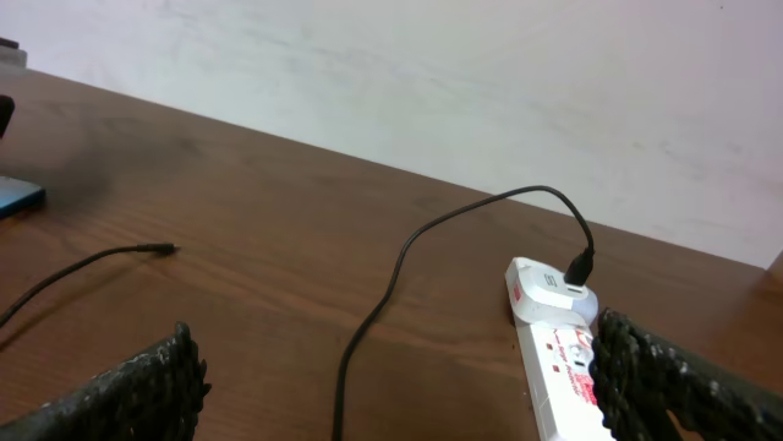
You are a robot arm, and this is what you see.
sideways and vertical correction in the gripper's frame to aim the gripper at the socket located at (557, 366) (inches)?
5.0 inches to the right, then 6.0 inches down
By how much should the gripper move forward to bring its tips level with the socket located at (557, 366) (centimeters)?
15.2 centimeters
